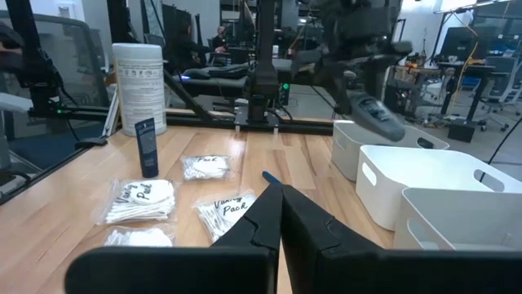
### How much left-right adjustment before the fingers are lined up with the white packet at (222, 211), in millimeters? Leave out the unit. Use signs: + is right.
-60

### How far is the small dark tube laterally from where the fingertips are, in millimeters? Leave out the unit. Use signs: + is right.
-200

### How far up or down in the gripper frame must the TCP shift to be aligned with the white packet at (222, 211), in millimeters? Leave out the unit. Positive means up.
-147

